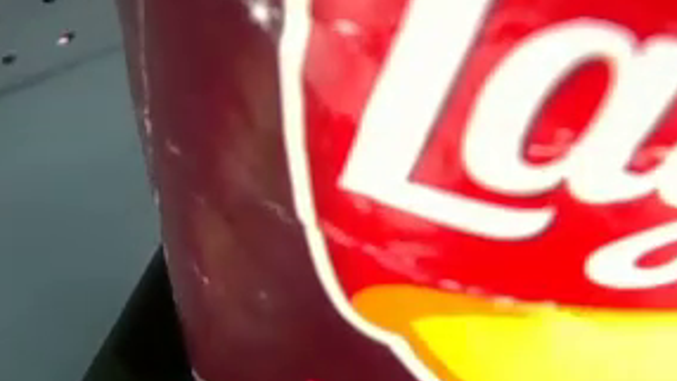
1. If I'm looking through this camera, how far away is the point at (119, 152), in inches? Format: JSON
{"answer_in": 11.4}
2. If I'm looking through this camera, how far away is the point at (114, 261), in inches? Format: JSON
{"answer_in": 10.6}
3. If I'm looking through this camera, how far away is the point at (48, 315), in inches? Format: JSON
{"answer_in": 10.2}
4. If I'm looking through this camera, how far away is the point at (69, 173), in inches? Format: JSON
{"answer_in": 11.1}
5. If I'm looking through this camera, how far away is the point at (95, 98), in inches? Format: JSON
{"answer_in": 11.7}
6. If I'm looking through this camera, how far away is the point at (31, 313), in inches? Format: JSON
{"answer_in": 10.2}
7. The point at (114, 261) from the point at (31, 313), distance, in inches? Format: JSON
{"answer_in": 1.2}
